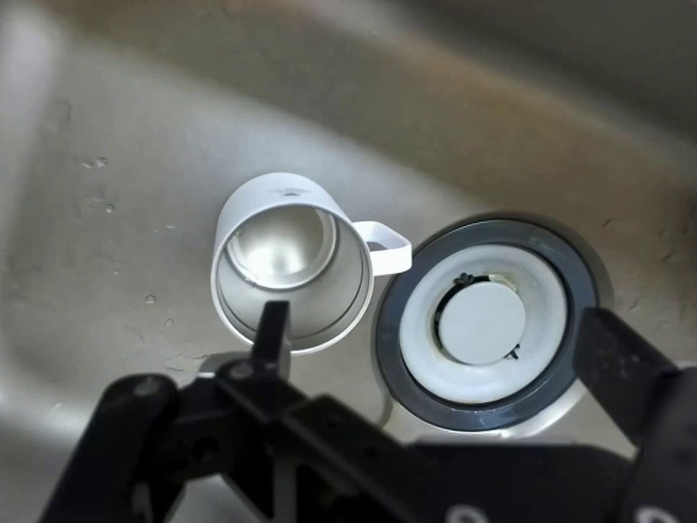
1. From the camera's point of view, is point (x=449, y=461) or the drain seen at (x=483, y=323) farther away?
the drain seen at (x=483, y=323)
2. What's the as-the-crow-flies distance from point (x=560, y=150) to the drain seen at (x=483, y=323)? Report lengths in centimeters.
14.9 cm
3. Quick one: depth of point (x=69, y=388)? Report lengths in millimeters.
369 mm
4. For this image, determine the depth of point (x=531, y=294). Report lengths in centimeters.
44.6 cm
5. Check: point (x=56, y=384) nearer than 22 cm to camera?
no
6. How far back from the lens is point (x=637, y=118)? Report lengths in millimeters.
377 mm
